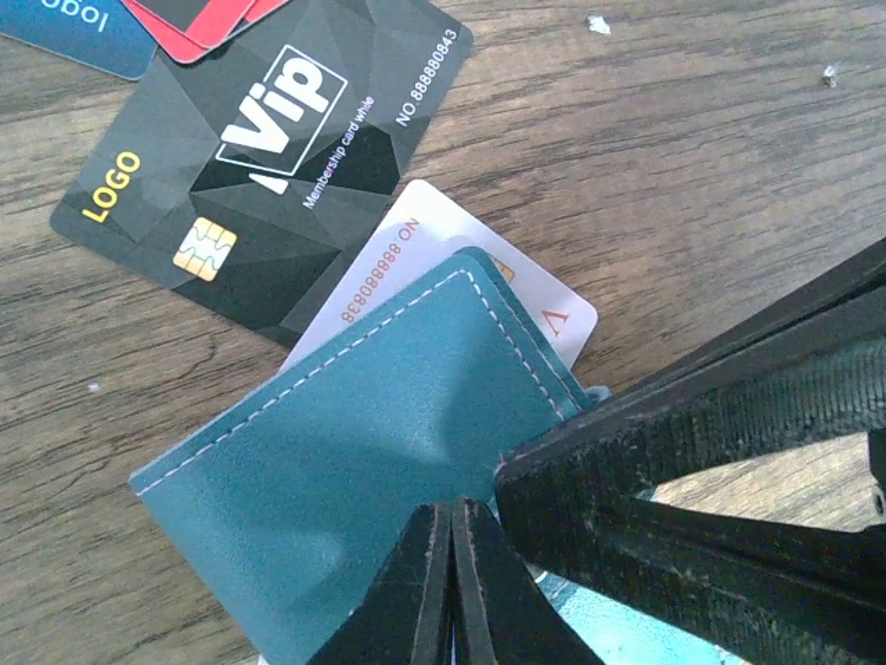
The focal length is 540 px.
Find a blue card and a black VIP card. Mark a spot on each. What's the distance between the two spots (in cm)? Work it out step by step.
Blue card: at (93, 33), depth: about 10.5 cm
Black VIP card: at (244, 173), depth: about 11.1 cm
Offset in the image plane: about 3.8 cm
Depth offset = 11.1 - 10.5 = 0.6 cm
Distance = sqrt(offset in the image plane^2 + depth offset^2) = sqrt(3.8^2 + 0.6^2) = 3.8 cm
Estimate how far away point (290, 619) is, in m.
0.090
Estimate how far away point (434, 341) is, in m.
0.098
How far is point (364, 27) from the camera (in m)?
0.120
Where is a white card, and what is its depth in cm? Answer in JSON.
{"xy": [425, 227], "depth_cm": 12.0}
